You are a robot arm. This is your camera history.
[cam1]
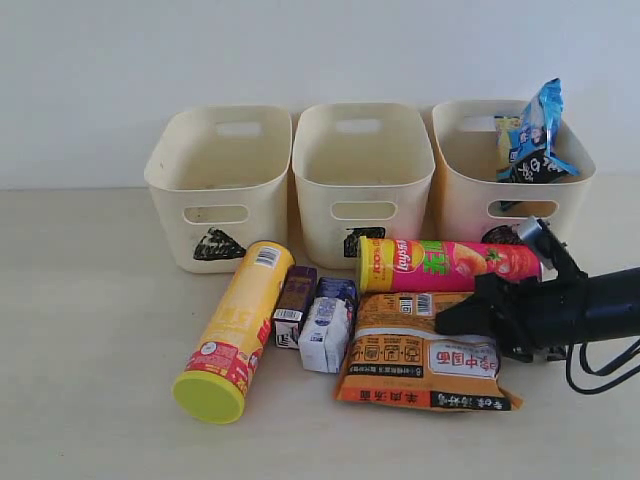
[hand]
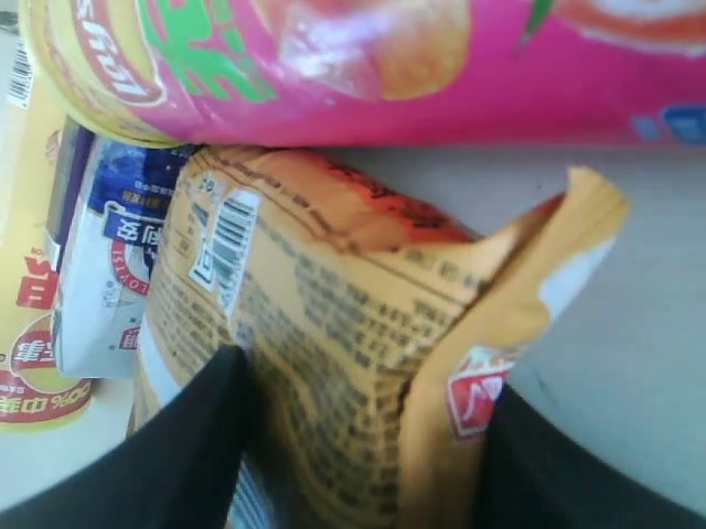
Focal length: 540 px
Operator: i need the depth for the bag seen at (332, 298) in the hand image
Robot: approximately 0.086 meters
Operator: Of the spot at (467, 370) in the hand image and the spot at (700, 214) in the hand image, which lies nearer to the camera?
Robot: the spot at (467, 370) in the hand image
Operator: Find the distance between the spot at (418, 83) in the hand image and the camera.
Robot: approximately 0.081 meters
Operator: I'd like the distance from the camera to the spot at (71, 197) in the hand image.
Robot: approximately 0.224 meters
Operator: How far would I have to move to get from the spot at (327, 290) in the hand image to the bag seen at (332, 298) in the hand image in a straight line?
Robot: approximately 0.002 meters
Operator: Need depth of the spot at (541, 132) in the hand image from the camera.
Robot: approximately 0.078 meters
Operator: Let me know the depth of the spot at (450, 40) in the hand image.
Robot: approximately 0.073 meters
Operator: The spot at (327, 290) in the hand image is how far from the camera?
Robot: approximately 0.088 meters
